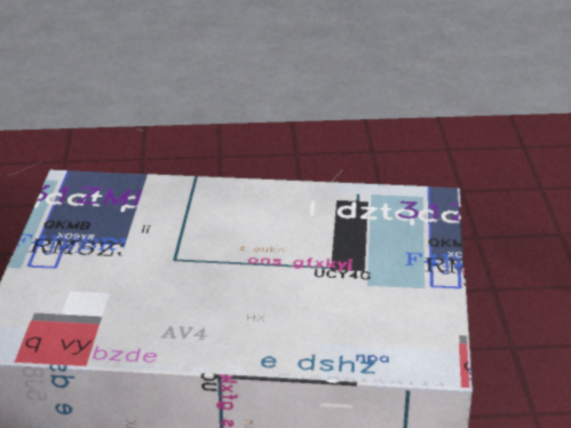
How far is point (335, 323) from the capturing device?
1.627 ft

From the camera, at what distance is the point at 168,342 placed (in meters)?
0.49

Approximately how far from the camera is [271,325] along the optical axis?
0.49m

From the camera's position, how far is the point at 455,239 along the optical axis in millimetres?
544

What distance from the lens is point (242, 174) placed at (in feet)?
2.19

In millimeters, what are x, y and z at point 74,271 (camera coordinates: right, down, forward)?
(-90, 25, 524)

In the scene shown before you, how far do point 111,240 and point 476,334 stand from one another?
16.9cm

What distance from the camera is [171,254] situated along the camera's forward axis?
1.753 feet

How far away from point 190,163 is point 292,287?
18.1 centimetres

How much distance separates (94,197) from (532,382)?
215 mm

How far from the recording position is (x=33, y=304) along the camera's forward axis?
0.51 metres

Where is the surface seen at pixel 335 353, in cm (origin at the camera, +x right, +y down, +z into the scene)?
(2.0, 5.4, 48.1)

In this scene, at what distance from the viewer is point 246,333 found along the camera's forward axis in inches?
19.30

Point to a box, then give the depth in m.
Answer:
[231, 319], 0.497 m
